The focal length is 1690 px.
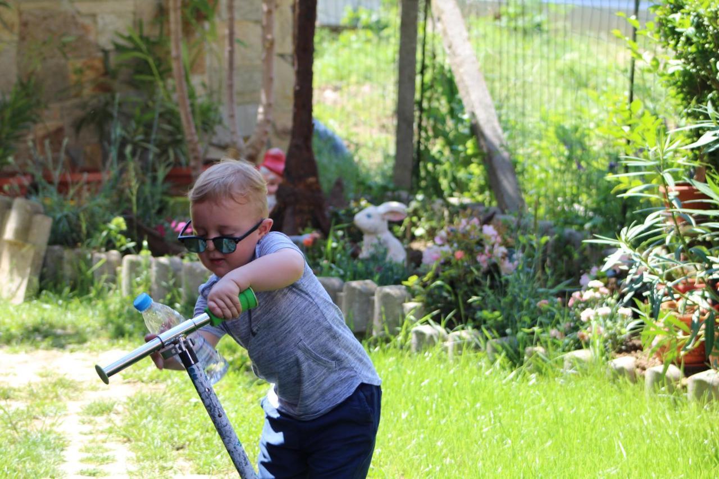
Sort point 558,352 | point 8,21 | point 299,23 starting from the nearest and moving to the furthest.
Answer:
point 558,352 → point 299,23 → point 8,21

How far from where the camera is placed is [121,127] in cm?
1330

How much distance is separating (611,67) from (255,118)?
3.48m

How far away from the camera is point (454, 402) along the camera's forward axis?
678cm

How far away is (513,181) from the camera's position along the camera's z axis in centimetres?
1055

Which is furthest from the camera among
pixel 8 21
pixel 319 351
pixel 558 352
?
pixel 8 21

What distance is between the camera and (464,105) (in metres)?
11.6

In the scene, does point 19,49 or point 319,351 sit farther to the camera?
point 19,49

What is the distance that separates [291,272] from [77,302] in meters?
6.30

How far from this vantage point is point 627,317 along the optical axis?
7523 millimetres

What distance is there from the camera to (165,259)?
10.1 meters

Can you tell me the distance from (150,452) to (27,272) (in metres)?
4.57

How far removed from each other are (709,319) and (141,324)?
13.4 ft

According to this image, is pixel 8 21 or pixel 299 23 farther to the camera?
pixel 8 21

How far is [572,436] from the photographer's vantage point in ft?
19.6

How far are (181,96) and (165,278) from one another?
163 centimetres

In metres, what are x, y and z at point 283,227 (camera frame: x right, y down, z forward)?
(-0.47, -0.07, 10.49)

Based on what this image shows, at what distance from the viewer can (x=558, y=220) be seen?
32.8 feet

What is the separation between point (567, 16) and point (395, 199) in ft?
40.4

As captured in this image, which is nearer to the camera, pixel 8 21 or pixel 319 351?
pixel 319 351

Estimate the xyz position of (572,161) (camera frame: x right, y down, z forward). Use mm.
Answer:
(1352, -495, 10711)

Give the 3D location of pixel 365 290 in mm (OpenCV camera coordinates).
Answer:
(33, 261, 8711)

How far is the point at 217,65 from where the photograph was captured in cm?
1436
